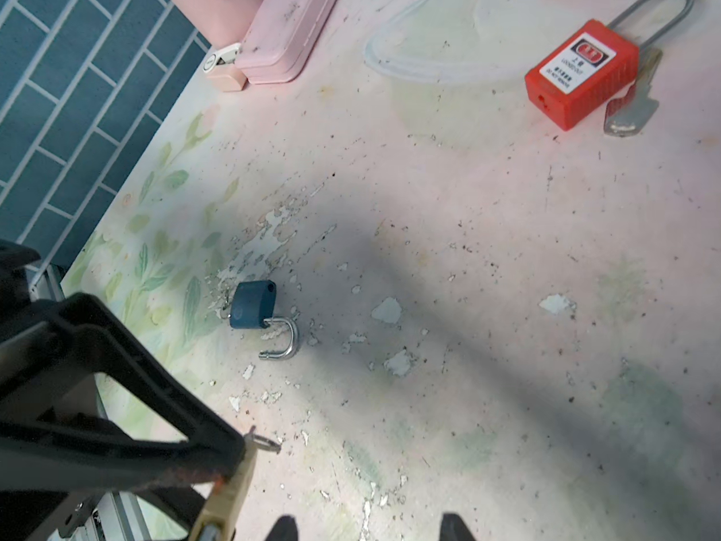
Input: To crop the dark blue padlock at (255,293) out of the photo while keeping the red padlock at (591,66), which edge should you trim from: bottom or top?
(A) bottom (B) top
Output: (A)
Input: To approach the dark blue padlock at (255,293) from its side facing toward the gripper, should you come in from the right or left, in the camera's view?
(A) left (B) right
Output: (B)
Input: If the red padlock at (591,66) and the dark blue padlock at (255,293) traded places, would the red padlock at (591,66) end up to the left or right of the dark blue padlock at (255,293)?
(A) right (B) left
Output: (B)
